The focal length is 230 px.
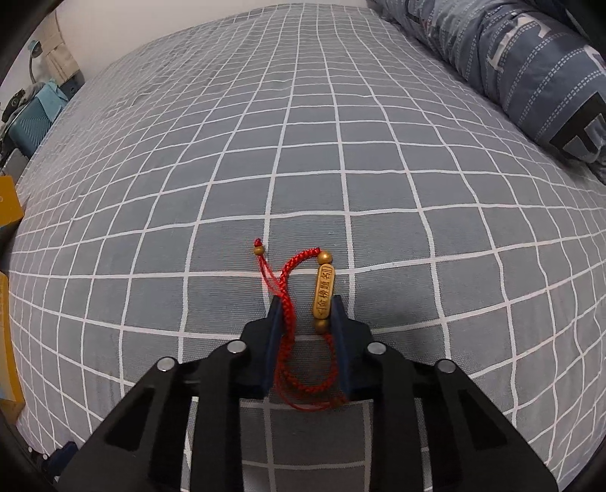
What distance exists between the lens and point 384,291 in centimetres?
11.8

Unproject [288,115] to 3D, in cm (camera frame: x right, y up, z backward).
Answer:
(-2.2, 13.2, -20.8)

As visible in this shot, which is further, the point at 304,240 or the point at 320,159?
the point at 320,159

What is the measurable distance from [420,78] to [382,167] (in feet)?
0.924

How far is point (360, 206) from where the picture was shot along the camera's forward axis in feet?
0.471

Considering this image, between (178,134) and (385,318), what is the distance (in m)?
0.269

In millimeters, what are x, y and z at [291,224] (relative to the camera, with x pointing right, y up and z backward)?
(-11, 13, -140)

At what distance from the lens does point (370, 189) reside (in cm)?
15.0

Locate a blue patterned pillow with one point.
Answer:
[523,64]

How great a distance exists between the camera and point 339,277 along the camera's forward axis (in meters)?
0.123

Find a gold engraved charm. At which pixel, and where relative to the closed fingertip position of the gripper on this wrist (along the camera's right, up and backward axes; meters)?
(323, 290), offset (0.006, 0.014, 0.014)

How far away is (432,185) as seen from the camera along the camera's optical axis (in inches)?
5.85

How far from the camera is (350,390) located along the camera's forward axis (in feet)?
0.197

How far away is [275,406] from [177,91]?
0.464 m

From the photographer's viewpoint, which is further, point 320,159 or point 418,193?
point 320,159

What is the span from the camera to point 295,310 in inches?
4.57

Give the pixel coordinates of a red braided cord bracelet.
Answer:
(299,333)

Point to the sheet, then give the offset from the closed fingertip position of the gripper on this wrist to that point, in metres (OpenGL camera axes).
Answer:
(303,151), offset (-0.006, 0.111, -0.044)

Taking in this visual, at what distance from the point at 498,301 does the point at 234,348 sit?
0.145 metres

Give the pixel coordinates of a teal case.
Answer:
(32, 121)

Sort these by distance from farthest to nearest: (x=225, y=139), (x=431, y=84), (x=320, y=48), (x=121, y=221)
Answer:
(x=320, y=48)
(x=431, y=84)
(x=225, y=139)
(x=121, y=221)

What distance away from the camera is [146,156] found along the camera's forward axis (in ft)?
0.641
